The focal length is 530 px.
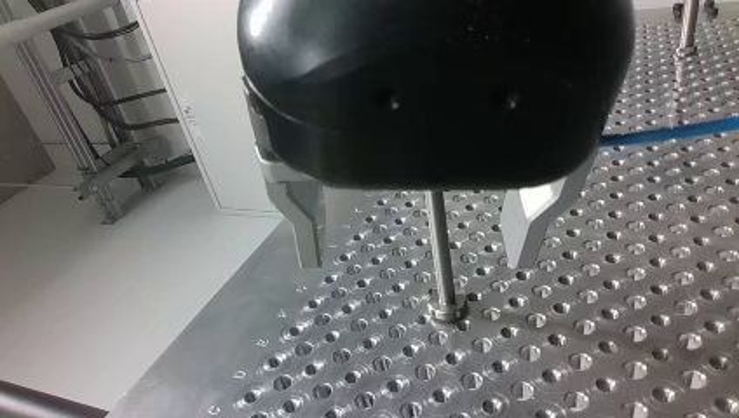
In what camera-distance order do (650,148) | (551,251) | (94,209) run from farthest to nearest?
1. (94,209)
2. (650,148)
3. (551,251)

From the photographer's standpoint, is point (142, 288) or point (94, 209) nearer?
point (142, 288)

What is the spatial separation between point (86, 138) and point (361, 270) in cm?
186.8

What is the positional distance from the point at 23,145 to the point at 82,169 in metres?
0.689

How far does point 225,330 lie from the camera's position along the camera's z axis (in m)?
0.273

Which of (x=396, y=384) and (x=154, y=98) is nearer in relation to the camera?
(x=396, y=384)

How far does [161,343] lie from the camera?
132.5 centimetres

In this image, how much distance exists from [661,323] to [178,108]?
160.9 centimetres

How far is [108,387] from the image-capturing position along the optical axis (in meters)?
1.237

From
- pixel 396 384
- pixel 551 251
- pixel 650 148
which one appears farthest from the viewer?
pixel 650 148

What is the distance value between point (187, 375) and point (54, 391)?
1255 mm

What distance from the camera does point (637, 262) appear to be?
0.262 meters

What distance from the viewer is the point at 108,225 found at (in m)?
1.897

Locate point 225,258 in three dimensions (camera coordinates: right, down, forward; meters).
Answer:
(-0.443, 0.113, 1.586)

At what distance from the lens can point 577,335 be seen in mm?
229

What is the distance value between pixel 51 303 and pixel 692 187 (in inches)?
67.04

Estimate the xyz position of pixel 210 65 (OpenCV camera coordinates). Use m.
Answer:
(-0.457, -0.434, 1.483)

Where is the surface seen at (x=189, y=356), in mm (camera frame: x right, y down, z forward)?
(-91, 66, 261)

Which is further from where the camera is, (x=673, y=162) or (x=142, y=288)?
(x=142, y=288)

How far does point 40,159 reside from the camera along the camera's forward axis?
237.3 cm

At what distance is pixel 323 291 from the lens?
0.933 ft

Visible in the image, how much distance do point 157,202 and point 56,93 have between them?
0.484 m

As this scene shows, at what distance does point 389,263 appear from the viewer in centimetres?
29.5
